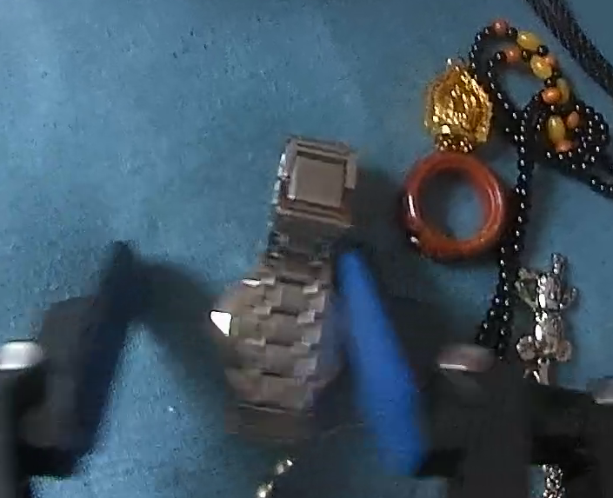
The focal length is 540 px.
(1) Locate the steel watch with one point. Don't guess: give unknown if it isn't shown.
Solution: (291, 297)
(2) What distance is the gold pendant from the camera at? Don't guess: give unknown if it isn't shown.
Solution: 13.5 centimeters
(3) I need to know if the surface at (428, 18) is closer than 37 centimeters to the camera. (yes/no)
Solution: yes
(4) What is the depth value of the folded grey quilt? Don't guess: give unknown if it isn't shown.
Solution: unknown
